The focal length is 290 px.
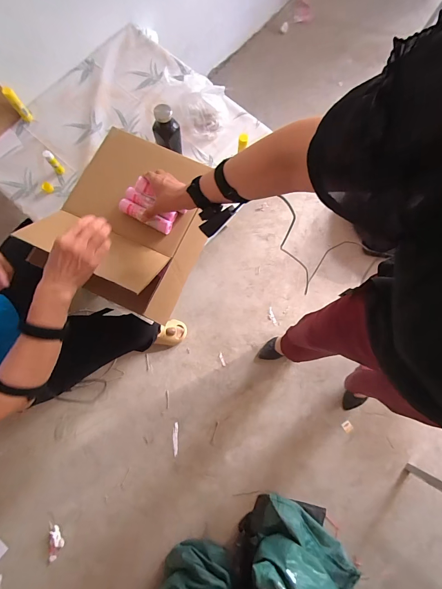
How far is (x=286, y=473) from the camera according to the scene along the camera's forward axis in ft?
4.202

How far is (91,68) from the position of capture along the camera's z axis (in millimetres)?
1100

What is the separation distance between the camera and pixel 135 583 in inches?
45.42

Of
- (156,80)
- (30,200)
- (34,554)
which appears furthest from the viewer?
(34,554)

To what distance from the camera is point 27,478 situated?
4.282ft

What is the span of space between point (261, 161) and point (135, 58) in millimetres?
1078

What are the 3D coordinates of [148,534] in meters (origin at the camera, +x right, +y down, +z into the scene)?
(-0.297, 0.987, 1.198)

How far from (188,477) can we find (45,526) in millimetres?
635

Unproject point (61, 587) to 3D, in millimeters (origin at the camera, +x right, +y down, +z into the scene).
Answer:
(-641, 1179, 1168)

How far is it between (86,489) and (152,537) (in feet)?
1.117

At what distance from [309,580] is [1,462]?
4.543 ft

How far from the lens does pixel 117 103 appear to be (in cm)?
113.1

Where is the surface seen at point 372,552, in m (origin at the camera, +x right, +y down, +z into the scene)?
(0.649, 1.101, 1.243)

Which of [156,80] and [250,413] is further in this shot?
[250,413]

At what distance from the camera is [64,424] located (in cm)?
134.2

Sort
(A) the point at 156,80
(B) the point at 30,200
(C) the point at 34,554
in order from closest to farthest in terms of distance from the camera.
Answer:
(B) the point at 30,200
(A) the point at 156,80
(C) the point at 34,554

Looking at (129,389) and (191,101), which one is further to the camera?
(129,389)

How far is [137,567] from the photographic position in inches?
46.02

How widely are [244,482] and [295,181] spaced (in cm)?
131.0

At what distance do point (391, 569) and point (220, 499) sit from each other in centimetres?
78.0

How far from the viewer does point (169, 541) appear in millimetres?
1199

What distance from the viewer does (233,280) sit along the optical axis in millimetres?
1513

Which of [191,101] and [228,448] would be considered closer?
[191,101]
